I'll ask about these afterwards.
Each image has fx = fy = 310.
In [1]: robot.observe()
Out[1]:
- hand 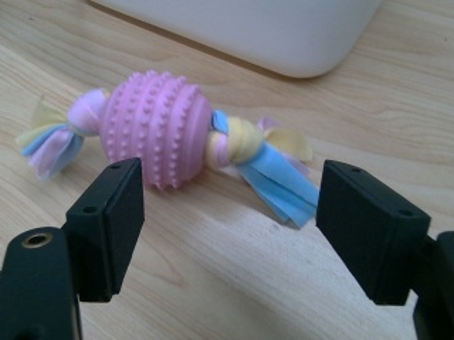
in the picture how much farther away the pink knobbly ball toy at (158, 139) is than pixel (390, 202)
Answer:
My estimate is 4.6 cm.
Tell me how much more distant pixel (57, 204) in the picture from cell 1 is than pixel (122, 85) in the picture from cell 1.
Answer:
My estimate is 2.8 cm.
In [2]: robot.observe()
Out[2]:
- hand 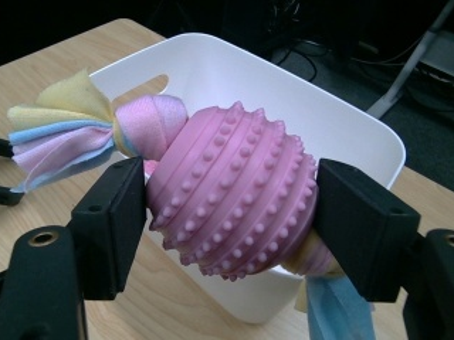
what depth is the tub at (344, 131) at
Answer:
The camera is 29.5 cm from the tub at (344, 131).
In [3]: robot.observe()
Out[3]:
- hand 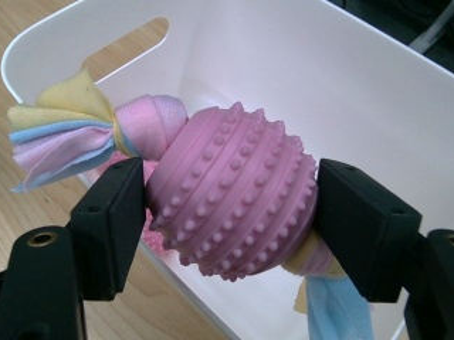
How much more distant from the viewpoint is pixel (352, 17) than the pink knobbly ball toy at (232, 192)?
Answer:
Close to 10.6 cm.
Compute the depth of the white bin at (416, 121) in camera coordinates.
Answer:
Close to 20.1 cm.
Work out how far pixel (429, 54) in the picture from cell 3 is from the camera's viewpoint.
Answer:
137.8 cm from the camera.
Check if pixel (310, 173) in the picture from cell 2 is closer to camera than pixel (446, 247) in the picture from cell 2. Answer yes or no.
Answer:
No
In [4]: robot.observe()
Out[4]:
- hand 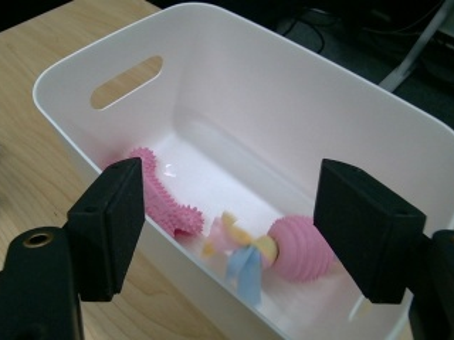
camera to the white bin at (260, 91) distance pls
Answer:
That's 29.4 cm.
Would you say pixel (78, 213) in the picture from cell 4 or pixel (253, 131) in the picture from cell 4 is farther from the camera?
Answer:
Pixel (253, 131) in the picture from cell 4 sits farther back.
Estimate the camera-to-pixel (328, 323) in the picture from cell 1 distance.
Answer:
About 13.6 cm from the camera.
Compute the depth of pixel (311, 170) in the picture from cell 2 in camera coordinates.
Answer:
Close to 9.8 cm.
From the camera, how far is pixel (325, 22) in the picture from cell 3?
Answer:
Roughly 20.4 cm from the viewpoint.
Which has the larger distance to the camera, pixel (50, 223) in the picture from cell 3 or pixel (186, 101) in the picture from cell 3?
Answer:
pixel (186, 101) in the picture from cell 3
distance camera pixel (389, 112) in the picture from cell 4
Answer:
Somewhere near 22.7 cm.
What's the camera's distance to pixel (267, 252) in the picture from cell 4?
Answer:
About 25.9 cm.
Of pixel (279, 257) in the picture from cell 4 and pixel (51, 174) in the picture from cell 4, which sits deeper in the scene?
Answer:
That's pixel (51, 174) in the picture from cell 4.
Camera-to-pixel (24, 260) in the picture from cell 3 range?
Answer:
I'd estimate 5.8 cm.
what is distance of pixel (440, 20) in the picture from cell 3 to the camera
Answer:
Around 129.0 cm.
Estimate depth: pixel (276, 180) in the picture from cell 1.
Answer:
Estimated at 15.2 cm.
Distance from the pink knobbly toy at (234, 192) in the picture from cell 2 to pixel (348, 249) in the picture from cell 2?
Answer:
Estimated: 3.4 cm.
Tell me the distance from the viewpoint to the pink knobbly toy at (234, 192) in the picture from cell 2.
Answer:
It's roughly 8.6 cm from the lens.
